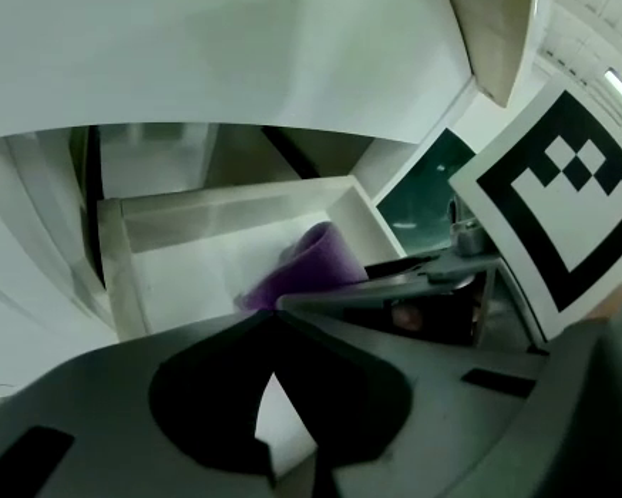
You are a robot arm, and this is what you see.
closer to camera: the drawer at 225,208 or the spot at pixel 319,215? Answer: the drawer at 225,208
Work out how far the spot at pixel 315,124 is from the camera's viewpoint. I need it in centimeters. Answer: 8.6 cm
Which is more close to camera, the spot at pixel 137,268 or the spot at pixel 322,91? Answer: the spot at pixel 322,91
Find which of the spot at pixel 131,219 and the spot at pixel 311,53 lies farther from the camera. Answer: the spot at pixel 131,219
Distance of the spot at pixel 158,211 from the lens? I need it in centimeters. Answer: 10.8 cm
